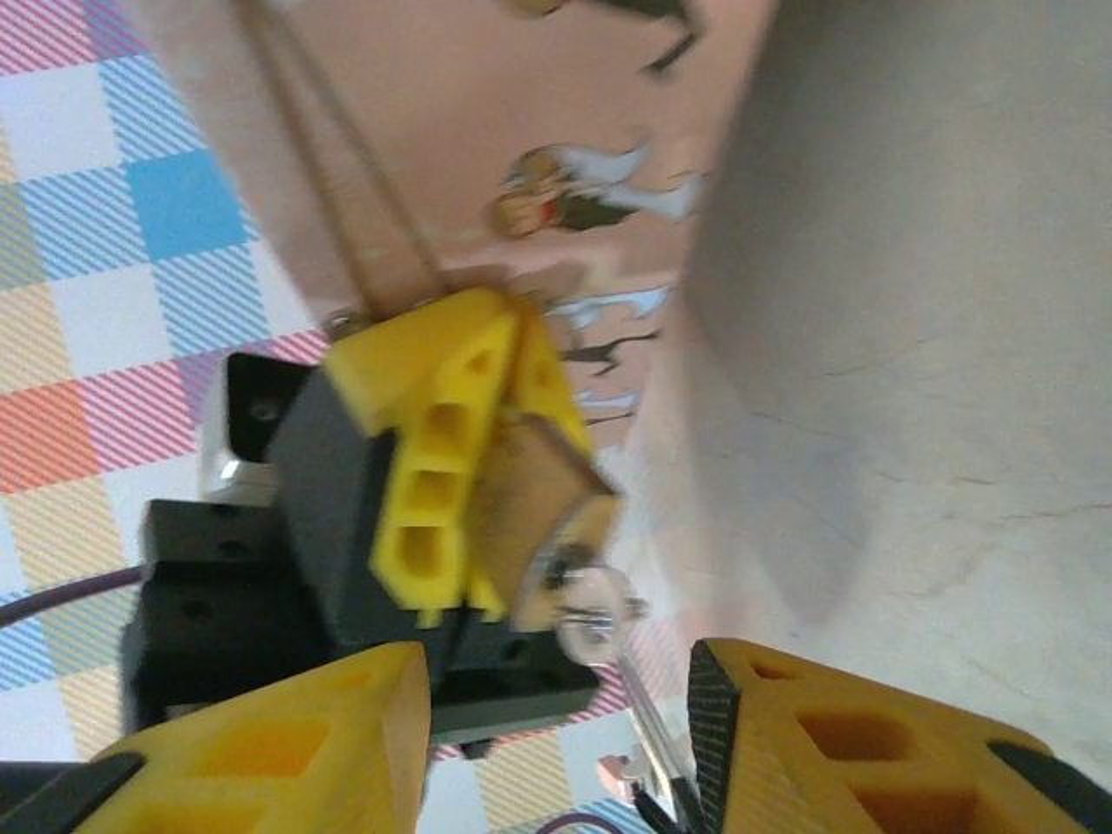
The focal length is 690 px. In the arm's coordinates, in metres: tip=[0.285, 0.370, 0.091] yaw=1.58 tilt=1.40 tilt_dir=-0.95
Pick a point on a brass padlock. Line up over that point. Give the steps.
Brass padlock: at (542, 501)
Where the gripper would land: (1077, 555)
Error right in the image ~ -0.029 m
Error up in the image ~ -0.008 m, ignoring height (the point only appears above the landing spot because of the viewpoint)
Image right, in the arm's axes = (cos(yaw), sin(yaw)) = (cos(1.58), sin(1.58)) = (-0.009, 1.000)
Image up, in the arm's axes = (-sin(yaw), cos(yaw)) = (-1.000, -0.009)
Move = error right * image right + error up * image up = -0.029 * (-0.009, 1.000) + (-0.008) * (-1.000, -0.009) = (0.008, -0.029) m
Goal = tip + move = (0.285, 0.370) + (0.008, -0.029) = (0.293, 0.341) m
Distance to move = sqrt(0.008**2 + (-0.029)**2) = 0.030 m
Lined up before the move (within 0.02 m)? 0.030 >= 0.02, so no
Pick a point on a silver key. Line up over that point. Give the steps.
Silver key: at (593, 603)
Where the gripper would land: (1077, 555)
Error right in the image ~ -0.011 m
Error up in the image ~ -0.013 m
Image right, in the arm's axes = (cos(yaw), sin(yaw)) = (cos(1.58), sin(1.58)) = (-0.009, 1.000)
Image up, in the arm's axes = (-sin(yaw), cos(yaw)) = (-1.000, -0.009)
Move = error right * image right + error up * image up = -0.011 * (-0.009, 1.000) + (-0.013) * (-1.000, -0.009) = (0.013, -0.011) m
Goal = tip + move = (0.285, 0.370) + (0.013, -0.011) = (0.298, 0.359) m
Distance to move = sqrt(0.013**2 + (-0.011)**2) = 0.017 m
Lined up before the move (within 0.02 m)? 0.017 < 0.02, so yes
